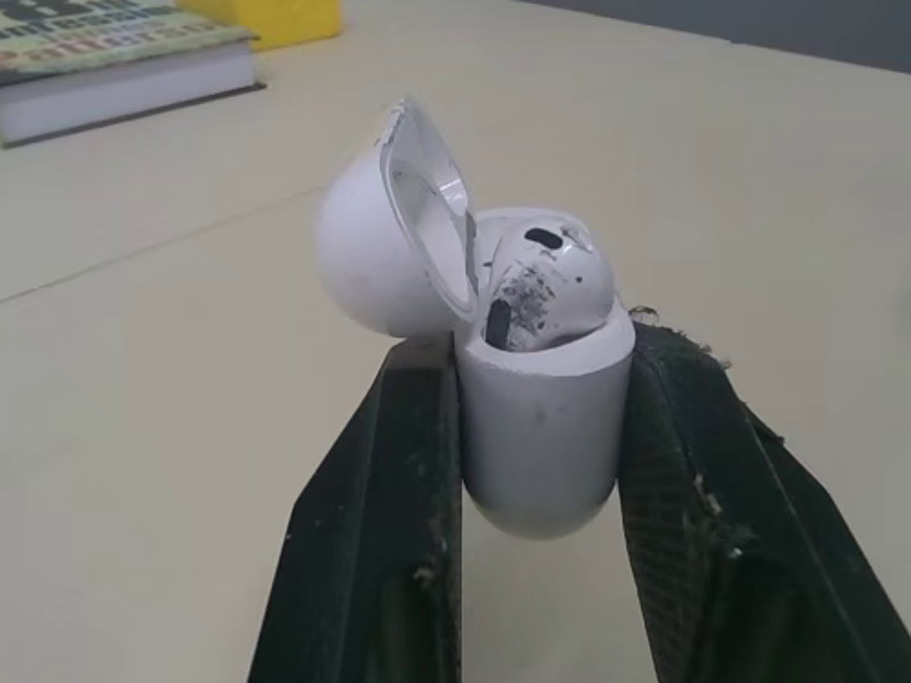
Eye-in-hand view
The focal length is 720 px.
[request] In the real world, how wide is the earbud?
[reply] Around 1.3 cm, I'd say.
